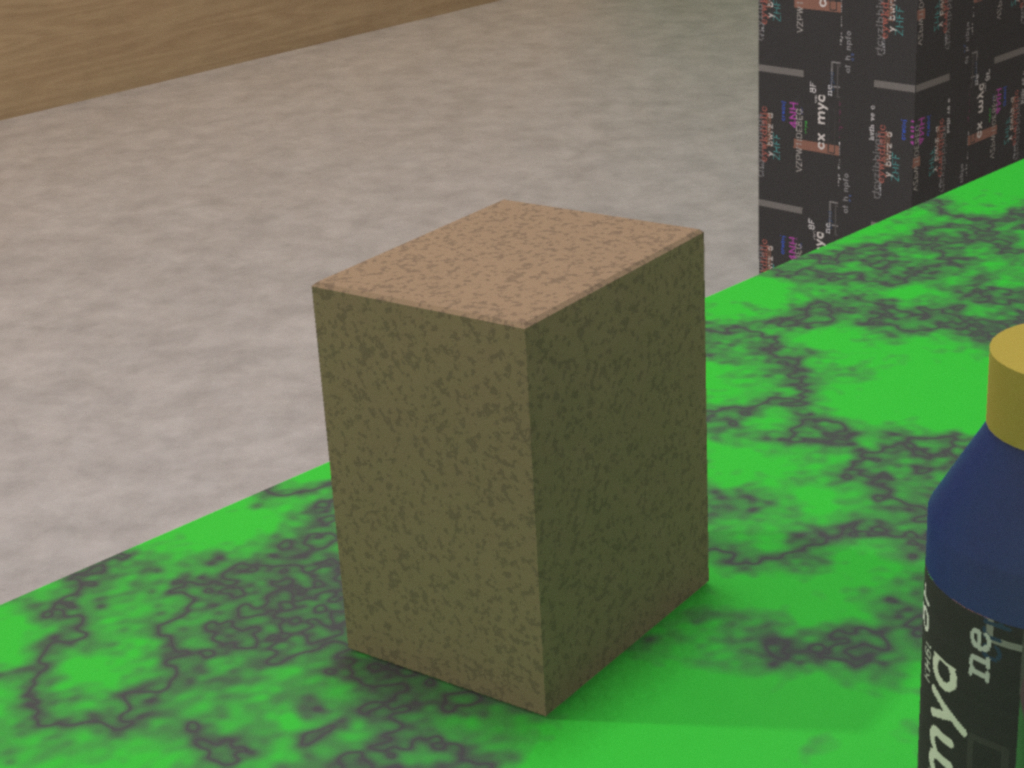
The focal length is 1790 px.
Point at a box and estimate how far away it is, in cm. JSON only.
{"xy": [517, 444], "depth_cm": 35.4}
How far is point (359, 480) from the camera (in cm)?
38.4
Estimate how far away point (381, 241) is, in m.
2.831
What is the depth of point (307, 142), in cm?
344.7
